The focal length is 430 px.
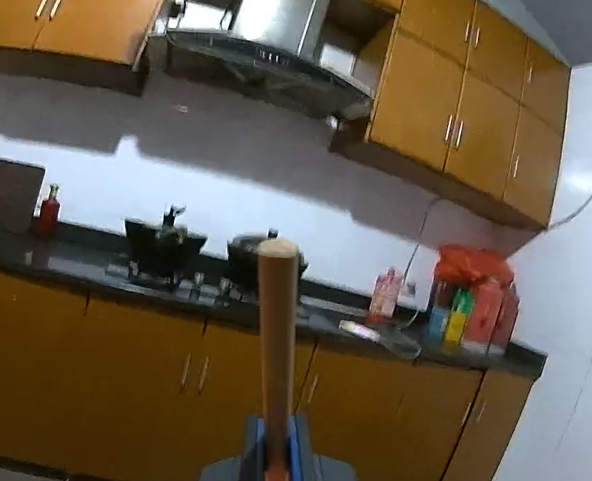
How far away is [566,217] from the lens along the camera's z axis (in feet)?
6.127

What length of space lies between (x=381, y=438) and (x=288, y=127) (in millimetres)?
1379

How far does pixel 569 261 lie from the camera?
179.8 centimetres

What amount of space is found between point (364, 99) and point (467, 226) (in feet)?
3.461

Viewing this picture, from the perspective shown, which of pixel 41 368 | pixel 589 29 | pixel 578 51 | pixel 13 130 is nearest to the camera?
pixel 41 368

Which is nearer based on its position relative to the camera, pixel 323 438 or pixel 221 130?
pixel 323 438

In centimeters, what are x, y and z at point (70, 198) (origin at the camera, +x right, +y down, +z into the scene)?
(-94.1, -21.0, 165.2)

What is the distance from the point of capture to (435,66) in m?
1.715

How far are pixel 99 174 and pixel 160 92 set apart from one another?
43.8cm

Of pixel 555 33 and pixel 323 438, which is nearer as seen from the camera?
pixel 323 438

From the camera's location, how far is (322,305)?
74.36 inches

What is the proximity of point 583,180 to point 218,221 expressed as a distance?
5.841 feet

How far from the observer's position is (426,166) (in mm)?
1742

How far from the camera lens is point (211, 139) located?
5.994ft

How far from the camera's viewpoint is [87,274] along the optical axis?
122.6 cm

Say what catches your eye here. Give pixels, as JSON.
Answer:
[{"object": "wooden chopstick", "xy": [276, 348]}]

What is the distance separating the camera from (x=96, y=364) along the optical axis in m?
1.197

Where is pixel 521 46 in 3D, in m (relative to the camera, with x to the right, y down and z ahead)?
(1.145, -1.049, 1.865)
